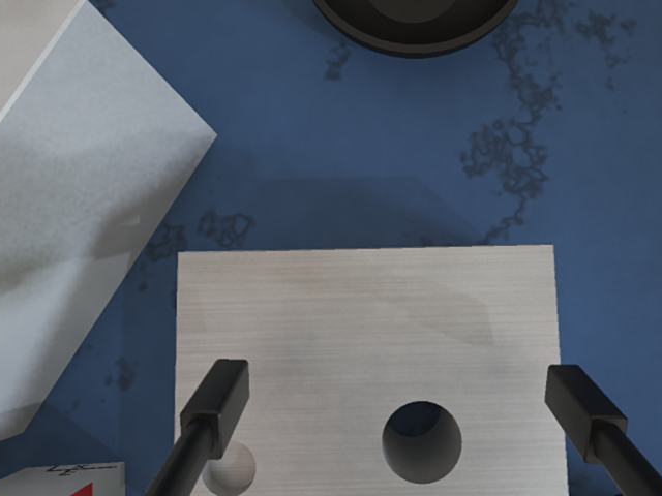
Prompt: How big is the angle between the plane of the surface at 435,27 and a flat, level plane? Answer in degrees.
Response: 26

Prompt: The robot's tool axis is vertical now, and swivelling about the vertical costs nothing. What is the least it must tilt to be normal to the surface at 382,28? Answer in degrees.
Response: 28

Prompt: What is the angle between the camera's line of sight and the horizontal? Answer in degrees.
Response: 82

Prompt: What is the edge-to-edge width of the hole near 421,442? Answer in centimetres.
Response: 2.6

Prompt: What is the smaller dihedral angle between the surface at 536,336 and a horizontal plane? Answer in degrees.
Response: 0

